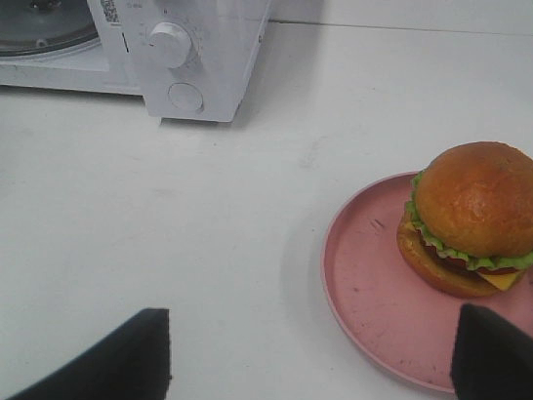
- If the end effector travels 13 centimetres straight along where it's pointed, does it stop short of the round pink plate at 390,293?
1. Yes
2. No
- 1. Yes
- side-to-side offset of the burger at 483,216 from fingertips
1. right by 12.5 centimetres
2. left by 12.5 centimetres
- 1. right by 12.5 centimetres
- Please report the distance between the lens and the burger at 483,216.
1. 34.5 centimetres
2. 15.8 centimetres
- 1. 34.5 centimetres
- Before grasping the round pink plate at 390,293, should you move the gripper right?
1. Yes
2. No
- 1. Yes
